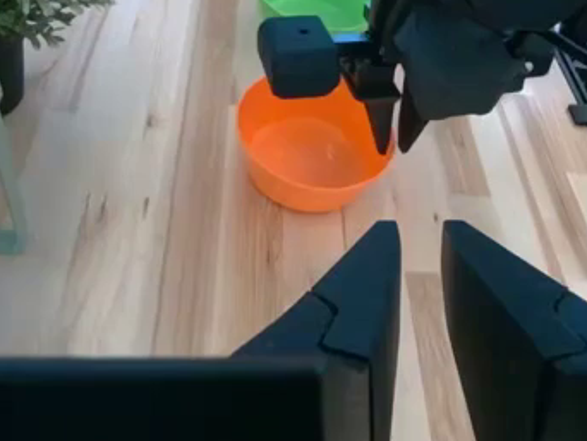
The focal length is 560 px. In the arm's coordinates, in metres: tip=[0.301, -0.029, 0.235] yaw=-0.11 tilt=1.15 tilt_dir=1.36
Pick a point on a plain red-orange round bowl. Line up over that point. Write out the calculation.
Plain red-orange round bowl: at (306, 136)
Where the gripper would land: below the picture
Error right in the picture: about -0.016 m
Error up in the picture: about 0.268 m
Picture right, in the arm's axes = (cos(yaw), sin(yaw)) = (cos(-0.11), sin(-0.11)) = (0.994, -0.110)
Picture up, in the arm's axes = (-sin(yaw), cos(yaw)) = (0.110, 0.994)
Move = error right * picture right + error up * picture up = -0.016 * (0.994, -0.110) + 0.268 * (0.110, 0.994) = (0.014, 0.268) m
Goal = tip + move = (0.301, -0.029) + (0.014, 0.268) = (0.315, 0.239) m
Distance to move = sqrt(0.014^2 + 0.268^2) = 0.268 m
Lined up to begin with (within 0.02 m)? 0.268 >= 0.02, so no
